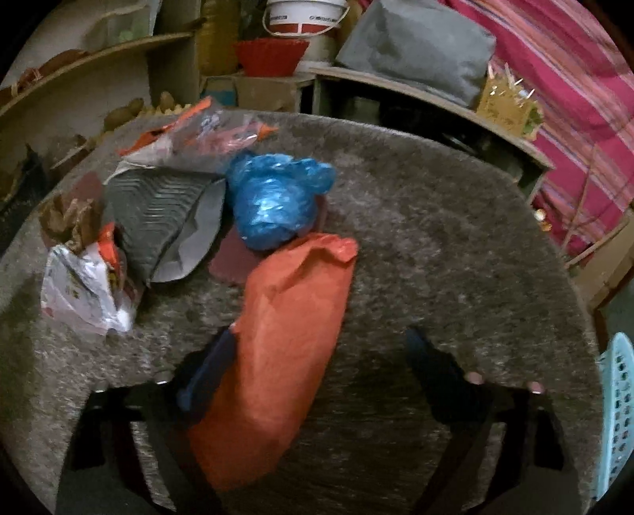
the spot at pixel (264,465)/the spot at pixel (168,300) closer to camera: the spot at pixel (264,465)
